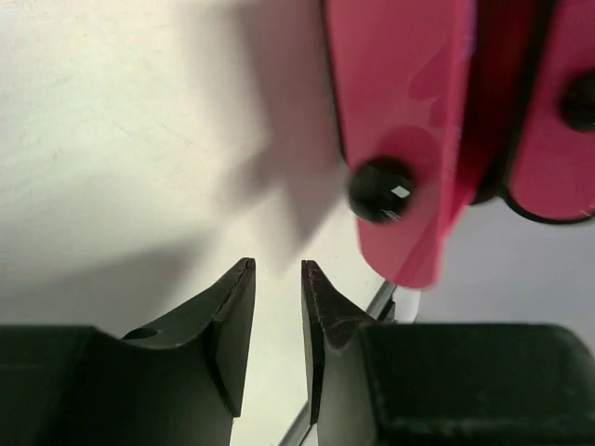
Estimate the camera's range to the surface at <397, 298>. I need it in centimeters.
About 61.0 centimeters.
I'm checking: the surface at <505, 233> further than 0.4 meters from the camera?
yes
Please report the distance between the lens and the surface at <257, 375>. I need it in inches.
Its depth is about 10.9 inches.
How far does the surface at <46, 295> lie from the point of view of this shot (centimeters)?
Depth: 12.9 centimeters.
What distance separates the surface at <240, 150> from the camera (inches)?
Roughly 7.8 inches.
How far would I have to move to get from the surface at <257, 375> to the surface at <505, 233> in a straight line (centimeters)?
About 52.5 centimeters, straight-line.
